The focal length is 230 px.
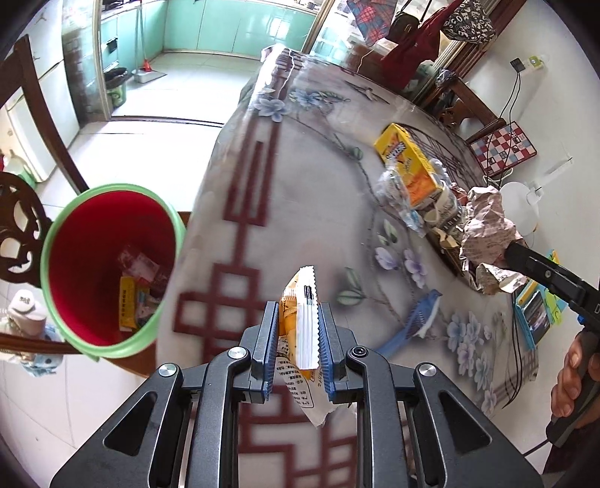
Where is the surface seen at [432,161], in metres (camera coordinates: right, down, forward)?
(0.209, -0.131, 0.292)

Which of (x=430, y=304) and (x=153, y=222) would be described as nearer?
(x=430, y=304)

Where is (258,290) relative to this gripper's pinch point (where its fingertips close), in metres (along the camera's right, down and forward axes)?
(-0.032, 0.003, 0.064)

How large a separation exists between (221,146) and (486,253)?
29.9 centimetres

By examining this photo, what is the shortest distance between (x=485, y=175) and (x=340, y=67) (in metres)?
0.626

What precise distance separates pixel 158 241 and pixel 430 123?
80.9 cm

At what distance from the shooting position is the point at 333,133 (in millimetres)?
329

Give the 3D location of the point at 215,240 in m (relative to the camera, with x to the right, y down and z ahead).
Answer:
(-0.073, -0.006, 0.200)

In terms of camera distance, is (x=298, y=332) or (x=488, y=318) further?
(x=488, y=318)

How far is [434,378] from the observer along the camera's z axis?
0.059 meters

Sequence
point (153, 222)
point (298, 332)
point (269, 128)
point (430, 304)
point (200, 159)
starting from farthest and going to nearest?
point (200, 159)
point (153, 222)
point (269, 128)
point (430, 304)
point (298, 332)

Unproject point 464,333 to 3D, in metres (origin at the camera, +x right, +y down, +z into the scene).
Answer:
(0.251, 0.130, 0.257)

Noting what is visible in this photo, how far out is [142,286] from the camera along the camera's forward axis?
380mm

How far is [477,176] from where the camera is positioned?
1.797ft

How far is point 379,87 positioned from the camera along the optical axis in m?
0.546

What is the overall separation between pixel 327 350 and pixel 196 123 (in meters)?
1.547

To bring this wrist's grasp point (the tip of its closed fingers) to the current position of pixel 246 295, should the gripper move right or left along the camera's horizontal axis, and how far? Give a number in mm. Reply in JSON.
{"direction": "left", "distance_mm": 42}

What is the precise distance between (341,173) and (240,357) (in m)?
0.269

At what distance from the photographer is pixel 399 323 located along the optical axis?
0.747 ft

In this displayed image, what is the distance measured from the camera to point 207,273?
0.186 m

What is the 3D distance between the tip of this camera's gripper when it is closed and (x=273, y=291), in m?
0.071

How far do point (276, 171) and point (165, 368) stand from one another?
9.18 inches

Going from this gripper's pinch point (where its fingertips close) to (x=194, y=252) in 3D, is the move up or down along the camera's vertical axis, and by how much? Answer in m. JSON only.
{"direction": "up", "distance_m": 0.030}

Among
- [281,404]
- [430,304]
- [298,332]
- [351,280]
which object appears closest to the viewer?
[298,332]

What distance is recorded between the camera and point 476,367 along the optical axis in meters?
0.242

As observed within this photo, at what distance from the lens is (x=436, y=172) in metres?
0.297

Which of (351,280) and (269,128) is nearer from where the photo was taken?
(351,280)
